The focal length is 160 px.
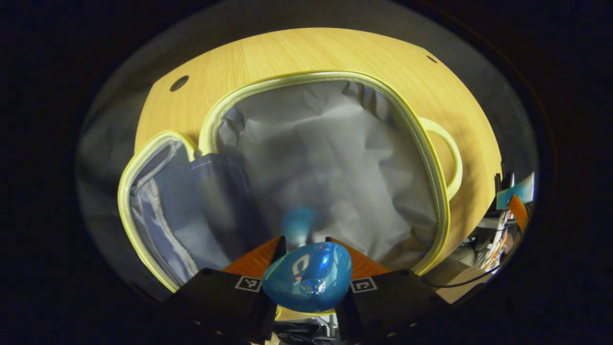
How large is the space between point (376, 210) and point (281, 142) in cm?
16.9

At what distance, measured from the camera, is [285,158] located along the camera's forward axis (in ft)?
0.644

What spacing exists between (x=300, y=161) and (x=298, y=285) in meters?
0.163

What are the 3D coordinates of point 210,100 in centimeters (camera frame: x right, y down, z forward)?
(-20.1, -17.7, 23.8)

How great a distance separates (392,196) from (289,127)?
189 mm

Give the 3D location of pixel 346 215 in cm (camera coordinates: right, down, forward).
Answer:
(5.4, 5.9, 18.9)

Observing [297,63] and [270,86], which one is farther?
[297,63]

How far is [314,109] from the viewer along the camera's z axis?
0.208m

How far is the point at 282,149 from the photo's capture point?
198mm

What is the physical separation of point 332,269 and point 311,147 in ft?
0.557

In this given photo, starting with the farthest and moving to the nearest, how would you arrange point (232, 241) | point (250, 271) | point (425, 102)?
1. point (425, 102)
2. point (232, 241)
3. point (250, 271)

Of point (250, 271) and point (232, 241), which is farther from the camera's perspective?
point (232, 241)

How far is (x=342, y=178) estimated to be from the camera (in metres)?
0.199

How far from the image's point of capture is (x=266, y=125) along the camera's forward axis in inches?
7.95

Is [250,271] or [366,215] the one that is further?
[366,215]

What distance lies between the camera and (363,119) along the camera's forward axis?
0.712 ft

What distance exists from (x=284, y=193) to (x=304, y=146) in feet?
0.245

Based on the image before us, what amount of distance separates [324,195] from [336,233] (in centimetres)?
5.8

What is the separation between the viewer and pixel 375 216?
0.625 feet

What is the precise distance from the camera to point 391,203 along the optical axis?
19.8 centimetres

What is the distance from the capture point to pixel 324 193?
0.631 ft

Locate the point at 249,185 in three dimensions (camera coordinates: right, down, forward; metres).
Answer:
(-0.070, 0.015, 0.182)

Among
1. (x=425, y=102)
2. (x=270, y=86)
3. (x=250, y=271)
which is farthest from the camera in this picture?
(x=425, y=102)
